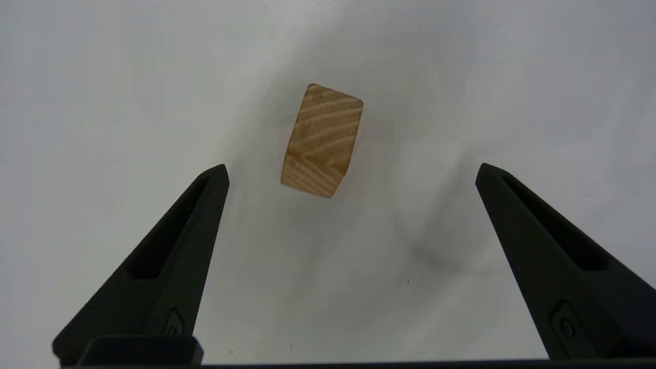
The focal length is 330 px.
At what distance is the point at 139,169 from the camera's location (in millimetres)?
160

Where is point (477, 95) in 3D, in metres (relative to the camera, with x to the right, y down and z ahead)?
(0.062, -0.040, 0.141)

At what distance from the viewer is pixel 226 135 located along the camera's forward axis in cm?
15.2

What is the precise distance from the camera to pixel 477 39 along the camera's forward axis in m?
0.13

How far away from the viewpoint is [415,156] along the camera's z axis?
15.2cm

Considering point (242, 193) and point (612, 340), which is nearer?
point (612, 340)

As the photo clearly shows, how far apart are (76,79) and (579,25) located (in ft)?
0.70

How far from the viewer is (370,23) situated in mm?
132

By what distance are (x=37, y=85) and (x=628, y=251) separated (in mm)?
294

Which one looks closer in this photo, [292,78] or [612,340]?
[612,340]

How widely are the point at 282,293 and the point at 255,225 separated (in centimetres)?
4.5

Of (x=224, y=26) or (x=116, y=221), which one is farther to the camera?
(x=116, y=221)

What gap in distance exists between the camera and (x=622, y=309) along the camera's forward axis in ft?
0.22

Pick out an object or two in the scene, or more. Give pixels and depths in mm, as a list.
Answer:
- triangular block (321, 141): 132 mm

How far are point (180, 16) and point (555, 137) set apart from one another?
16.9 centimetres

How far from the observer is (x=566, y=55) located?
13.3cm

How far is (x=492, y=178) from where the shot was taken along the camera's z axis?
0.380 feet

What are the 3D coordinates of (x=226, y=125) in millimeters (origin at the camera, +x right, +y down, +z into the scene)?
(-49, -29, 150)
